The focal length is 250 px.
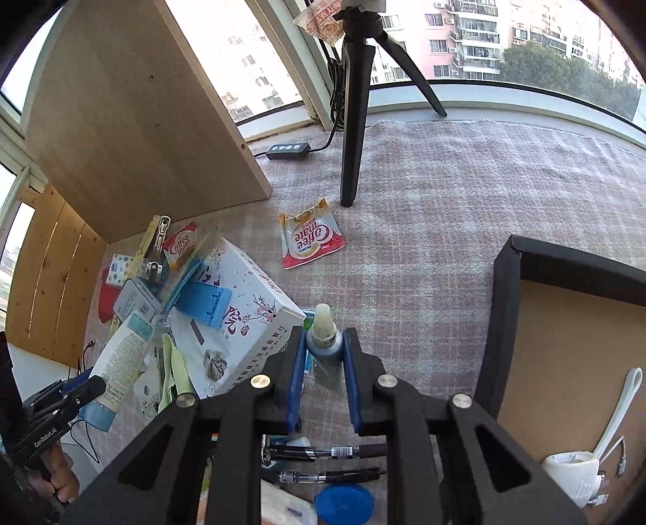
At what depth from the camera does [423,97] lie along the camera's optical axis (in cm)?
25.6

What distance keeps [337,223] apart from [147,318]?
27.5 centimetres

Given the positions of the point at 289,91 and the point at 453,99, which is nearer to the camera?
the point at 453,99

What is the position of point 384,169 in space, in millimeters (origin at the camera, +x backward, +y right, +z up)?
(-249, 65, 108)

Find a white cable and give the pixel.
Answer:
(621, 407)

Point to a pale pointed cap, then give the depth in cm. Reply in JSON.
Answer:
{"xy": [324, 327], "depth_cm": 10.4}

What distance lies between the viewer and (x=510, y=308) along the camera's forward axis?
12.3 cm

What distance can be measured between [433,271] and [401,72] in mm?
279

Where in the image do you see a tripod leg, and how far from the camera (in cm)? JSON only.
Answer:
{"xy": [355, 121], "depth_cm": 18.4}

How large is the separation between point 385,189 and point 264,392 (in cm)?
22.3

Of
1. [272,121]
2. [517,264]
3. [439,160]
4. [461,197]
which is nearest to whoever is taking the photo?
[517,264]

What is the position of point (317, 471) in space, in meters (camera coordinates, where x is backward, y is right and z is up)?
(-0.162, -0.005, -0.174)

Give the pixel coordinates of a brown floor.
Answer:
(562, 363)

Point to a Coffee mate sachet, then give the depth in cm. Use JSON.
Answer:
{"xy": [310, 238], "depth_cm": 24.5}

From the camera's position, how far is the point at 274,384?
0.078m

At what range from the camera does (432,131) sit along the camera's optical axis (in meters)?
0.249

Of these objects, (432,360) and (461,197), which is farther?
(461,197)

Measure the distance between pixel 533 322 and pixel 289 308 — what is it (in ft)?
0.657

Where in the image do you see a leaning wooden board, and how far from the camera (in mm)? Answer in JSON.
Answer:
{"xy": [141, 121], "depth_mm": 195}

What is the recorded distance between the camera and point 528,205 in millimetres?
178

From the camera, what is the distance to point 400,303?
0.195 meters

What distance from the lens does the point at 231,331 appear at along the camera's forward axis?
187 millimetres

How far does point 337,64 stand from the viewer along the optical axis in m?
0.164
